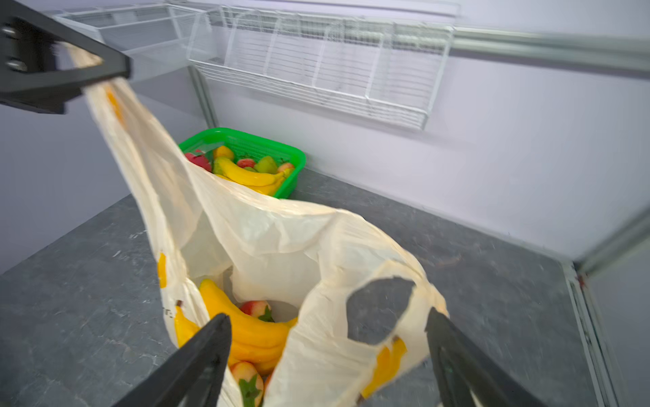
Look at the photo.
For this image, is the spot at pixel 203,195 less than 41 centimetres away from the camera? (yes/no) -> yes
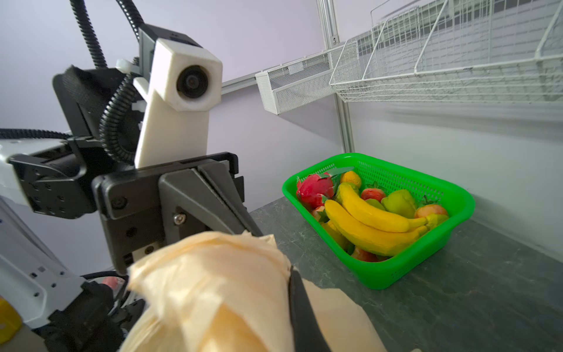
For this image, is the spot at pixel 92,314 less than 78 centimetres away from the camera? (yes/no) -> yes
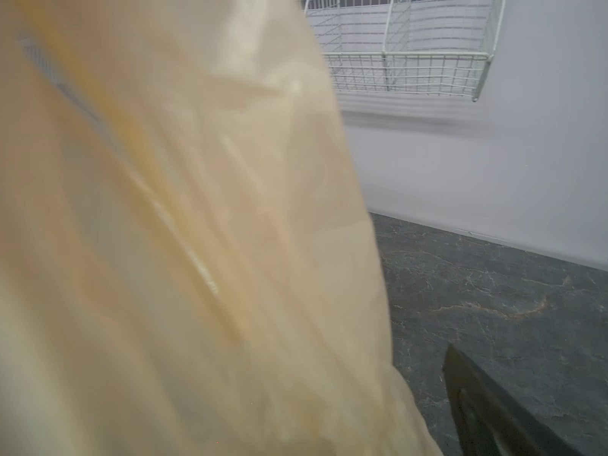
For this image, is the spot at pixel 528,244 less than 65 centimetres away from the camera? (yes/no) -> yes
